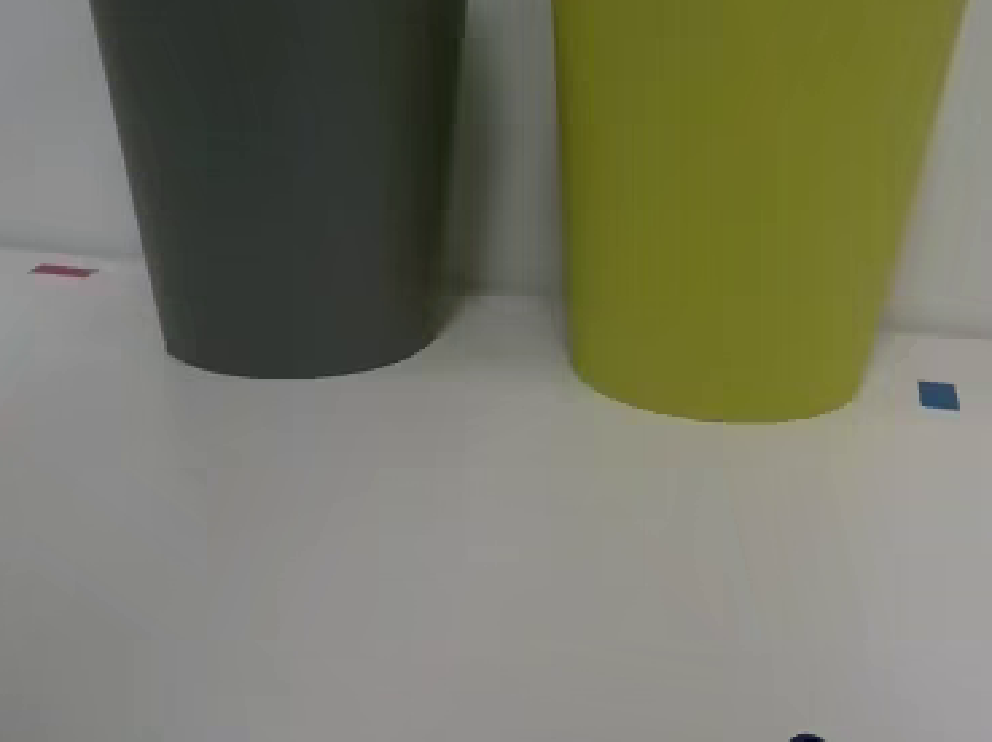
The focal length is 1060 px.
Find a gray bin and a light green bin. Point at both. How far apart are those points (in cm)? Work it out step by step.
Gray bin: at (286, 111), depth ≈ 48.5 cm
Light green bin: at (743, 135), depth ≈ 44.9 cm
Offset in the image plane ≈ 20.4 cm
Depth offset = 48.5 - 44.9 = 3.6 cm
Distance = √(offset in the image plane² + depth offset²) = √(20.4² + 3.6²) = 20.7 cm
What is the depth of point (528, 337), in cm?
62.4
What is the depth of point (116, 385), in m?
0.546
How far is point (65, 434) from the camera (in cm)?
49.1
